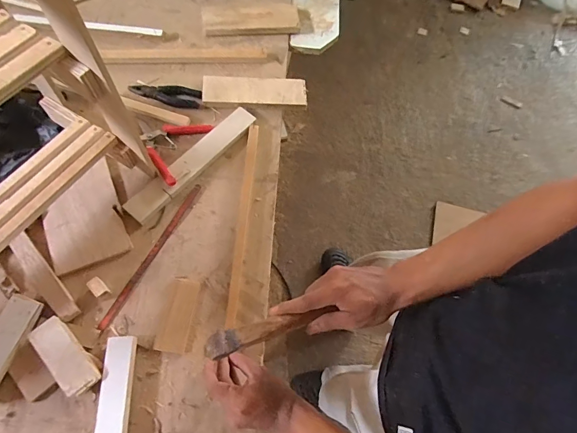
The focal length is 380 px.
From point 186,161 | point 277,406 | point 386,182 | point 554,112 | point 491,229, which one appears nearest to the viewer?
point 491,229

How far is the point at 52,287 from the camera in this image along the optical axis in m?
0.597

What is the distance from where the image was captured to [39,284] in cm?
59.5

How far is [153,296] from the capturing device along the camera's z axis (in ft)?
1.990

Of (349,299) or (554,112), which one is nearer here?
(349,299)

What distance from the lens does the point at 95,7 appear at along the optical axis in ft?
2.770

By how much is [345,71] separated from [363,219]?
73.0cm

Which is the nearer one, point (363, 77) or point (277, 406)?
point (277, 406)

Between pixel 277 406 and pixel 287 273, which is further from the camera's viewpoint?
pixel 287 273

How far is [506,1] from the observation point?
2.165 metres

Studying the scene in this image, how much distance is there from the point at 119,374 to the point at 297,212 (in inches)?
39.66

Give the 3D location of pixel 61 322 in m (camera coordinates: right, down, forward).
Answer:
(-0.343, 0.160, 0.569)

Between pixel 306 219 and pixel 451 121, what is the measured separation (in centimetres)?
88.2

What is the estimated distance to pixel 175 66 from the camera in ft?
2.629

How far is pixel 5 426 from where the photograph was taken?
1.729 feet

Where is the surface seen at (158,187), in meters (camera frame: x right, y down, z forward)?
(-0.234, -0.052, 0.673)

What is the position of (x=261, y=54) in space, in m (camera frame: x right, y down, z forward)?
(-0.061, -0.360, 0.829)

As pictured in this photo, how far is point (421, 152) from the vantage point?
1.673m

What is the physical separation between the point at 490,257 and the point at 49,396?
63.1 centimetres

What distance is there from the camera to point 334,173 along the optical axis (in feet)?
5.222

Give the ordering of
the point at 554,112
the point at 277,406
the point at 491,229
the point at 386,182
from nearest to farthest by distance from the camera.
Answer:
the point at 491,229, the point at 277,406, the point at 386,182, the point at 554,112

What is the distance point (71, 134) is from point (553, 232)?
68.7 cm

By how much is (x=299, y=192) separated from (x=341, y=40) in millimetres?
829
